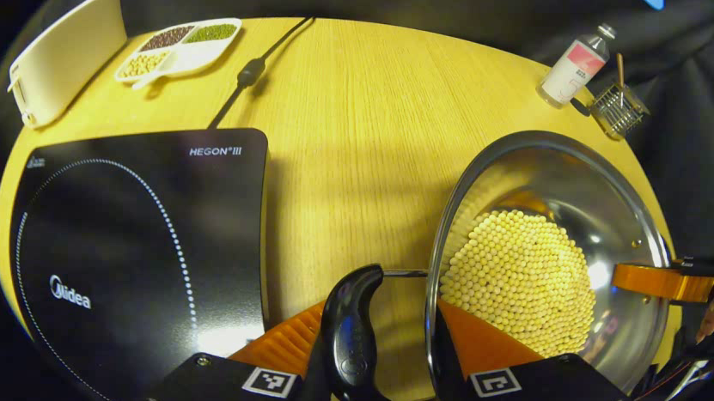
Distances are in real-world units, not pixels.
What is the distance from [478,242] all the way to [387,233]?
0.07 metres

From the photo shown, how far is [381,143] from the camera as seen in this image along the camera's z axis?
23.0 centimetres

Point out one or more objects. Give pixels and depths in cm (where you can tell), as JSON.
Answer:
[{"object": "black induction cooktop", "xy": [135, 245]}, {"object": "white container", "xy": [66, 51]}, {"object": "steel pot", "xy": [573, 202], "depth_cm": 18.1}]

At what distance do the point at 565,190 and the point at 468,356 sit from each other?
7.02 inches

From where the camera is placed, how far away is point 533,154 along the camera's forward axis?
0.490 feet

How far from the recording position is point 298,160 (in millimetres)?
208

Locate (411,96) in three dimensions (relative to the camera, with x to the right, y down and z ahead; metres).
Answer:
(0.057, -0.125, 0.268)

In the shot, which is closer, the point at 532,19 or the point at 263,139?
the point at 263,139

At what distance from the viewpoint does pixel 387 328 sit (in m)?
0.16

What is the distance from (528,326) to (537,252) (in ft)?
0.23

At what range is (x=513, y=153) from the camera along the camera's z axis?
0.14 metres

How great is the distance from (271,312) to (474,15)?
1.699ft

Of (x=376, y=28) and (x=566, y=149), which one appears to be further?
(x=376, y=28)

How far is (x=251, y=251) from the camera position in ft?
0.40

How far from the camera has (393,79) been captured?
278 mm

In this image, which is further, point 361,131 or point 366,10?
point 366,10

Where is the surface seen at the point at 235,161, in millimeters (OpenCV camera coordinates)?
(-67, -23, 140)

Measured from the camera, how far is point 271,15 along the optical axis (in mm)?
321
